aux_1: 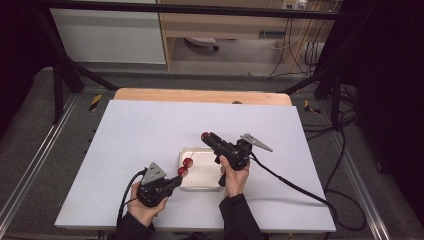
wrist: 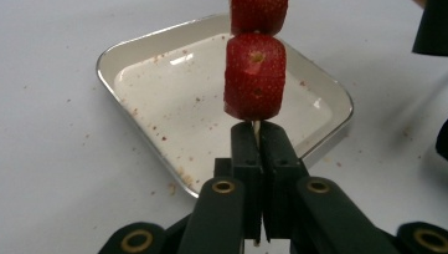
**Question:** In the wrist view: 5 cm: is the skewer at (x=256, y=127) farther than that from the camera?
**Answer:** Yes

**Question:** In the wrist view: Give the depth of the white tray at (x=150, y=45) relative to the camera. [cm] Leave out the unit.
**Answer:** 21.8

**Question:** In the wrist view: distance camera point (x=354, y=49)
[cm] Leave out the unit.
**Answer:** 28.8

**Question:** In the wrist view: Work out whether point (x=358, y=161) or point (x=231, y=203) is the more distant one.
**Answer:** point (x=358, y=161)

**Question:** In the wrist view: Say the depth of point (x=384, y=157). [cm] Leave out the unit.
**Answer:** 19.9

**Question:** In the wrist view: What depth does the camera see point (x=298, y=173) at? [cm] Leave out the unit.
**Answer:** 7.5

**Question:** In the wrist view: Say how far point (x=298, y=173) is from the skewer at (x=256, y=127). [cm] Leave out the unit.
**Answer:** 2.7

